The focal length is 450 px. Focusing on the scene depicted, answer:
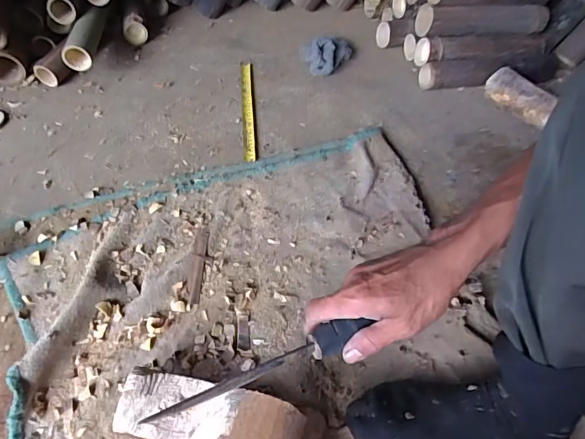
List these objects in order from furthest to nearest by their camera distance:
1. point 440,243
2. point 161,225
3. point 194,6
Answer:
point 194,6, point 161,225, point 440,243

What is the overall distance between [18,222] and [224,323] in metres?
0.353

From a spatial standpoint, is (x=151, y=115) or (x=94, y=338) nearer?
(x=94, y=338)

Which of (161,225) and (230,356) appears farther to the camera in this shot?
(161,225)

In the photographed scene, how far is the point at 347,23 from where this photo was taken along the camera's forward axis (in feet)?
3.609

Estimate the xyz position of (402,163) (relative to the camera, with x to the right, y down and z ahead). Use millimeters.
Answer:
(188, -97, 816)

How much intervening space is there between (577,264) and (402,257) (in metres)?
0.143

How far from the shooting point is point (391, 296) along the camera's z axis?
1.375 feet

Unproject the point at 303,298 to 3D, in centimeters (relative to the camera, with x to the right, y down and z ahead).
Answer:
(1.3, 11.1, 64.2)

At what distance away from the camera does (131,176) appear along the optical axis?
728mm

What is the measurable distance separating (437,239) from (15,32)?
34.61 inches

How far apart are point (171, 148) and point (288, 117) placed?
0.782 feet

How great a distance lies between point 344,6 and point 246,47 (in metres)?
0.293

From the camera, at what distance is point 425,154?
2.791 ft

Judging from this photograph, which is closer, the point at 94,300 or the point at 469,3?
the point at 94,300

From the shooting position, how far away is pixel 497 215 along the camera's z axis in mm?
435

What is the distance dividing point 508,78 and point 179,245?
2.307ft

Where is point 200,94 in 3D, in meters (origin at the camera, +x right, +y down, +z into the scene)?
(-0.183, -0.247, 0.870)

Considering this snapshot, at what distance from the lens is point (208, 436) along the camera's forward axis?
0.475 metres

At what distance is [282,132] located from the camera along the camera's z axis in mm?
849

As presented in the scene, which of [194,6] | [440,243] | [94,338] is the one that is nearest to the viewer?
[440,243]

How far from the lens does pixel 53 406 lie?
497 millimetres

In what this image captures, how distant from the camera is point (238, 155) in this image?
79.8 centimetres
